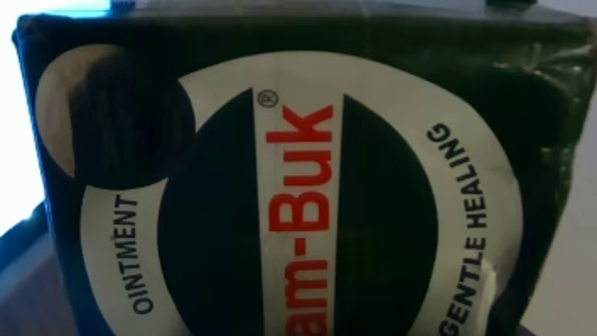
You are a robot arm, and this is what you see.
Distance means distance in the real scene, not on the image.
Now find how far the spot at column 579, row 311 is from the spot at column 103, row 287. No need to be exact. 0.20 m
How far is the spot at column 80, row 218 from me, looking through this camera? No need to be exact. 0.06 m
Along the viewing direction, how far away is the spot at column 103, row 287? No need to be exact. 0.07 m
